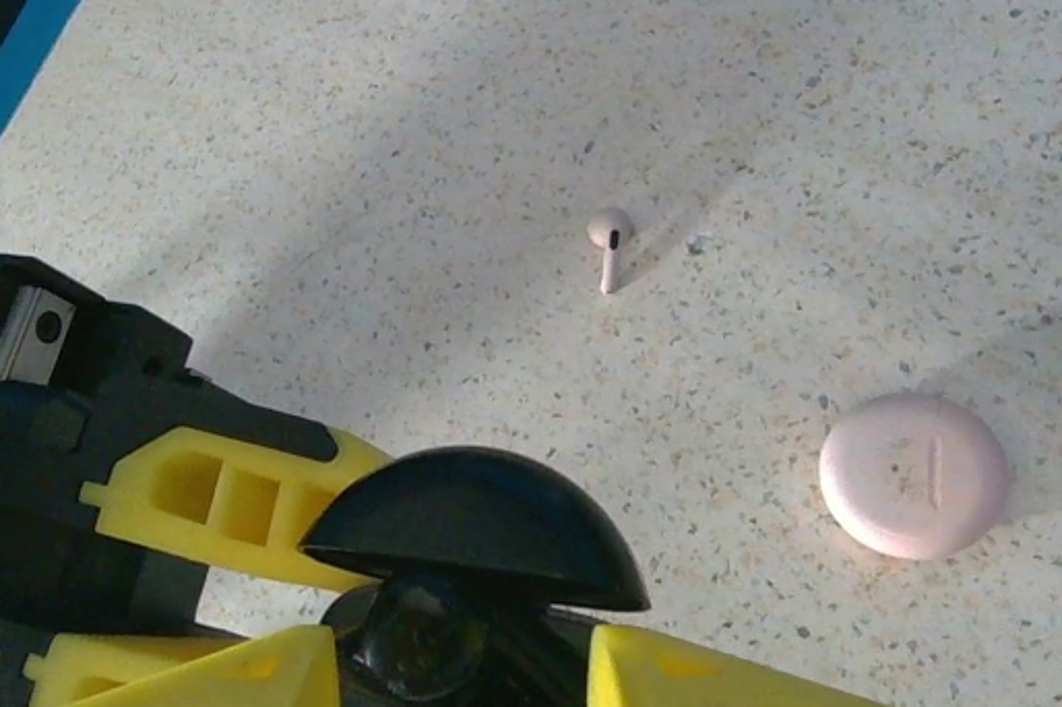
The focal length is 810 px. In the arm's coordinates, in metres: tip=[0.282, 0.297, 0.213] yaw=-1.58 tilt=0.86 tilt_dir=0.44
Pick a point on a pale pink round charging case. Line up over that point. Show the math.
Pale pink round charging case: at (912, 468)
Going straight down, the gripper lands at: (483, 661)
Gap right in the image ≈ 0.057 m
Gap up in the image ≈ 0.044 m
Image right, in the arm's axes = (cos(yaw), sin(yaw)) = (cos(-1.58), sin(-1.58)) = (-0.009, -1.000)
Image up, in the arm's axes = (-sin(yaw), cos(yaw)) = (1.000, -0.009)
Move = gap right · image right + gap up · image up = 0.057 · (-0.009, -1.000) + 0.044 · (1.000, -0.009) = (0.043, -0.057) m
Target = tip + move = (0.282, 0.297) + (0.043, -0.057) = (0.325, 0.240) m
Length of the move = √(0.043² + (-0.057)²) = 0.071 m
Lined up before the move (within 0.02 m)? 0.071 ≥ 0.02, so no
